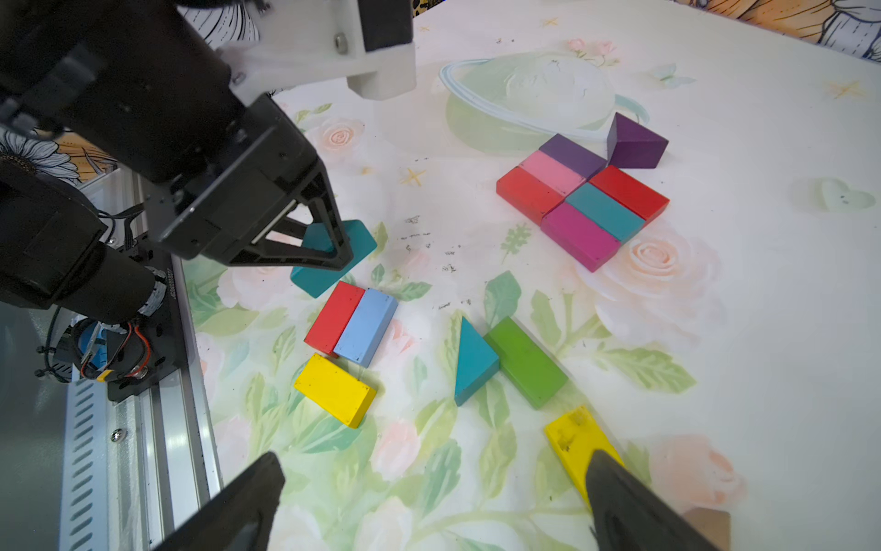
- How much farther forward along the approach axis is the red block near (x=335, y=316) than the fingertips?
- around 163 millimetres
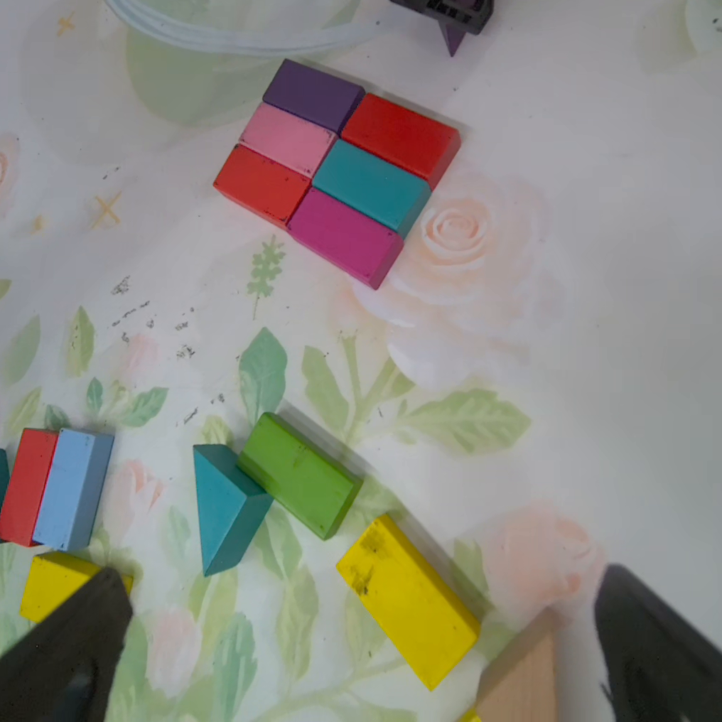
- How much farther forward along the approach axis is the tan triangle near (x=516, y=693) than the fingertips?
- around 36 millimetres
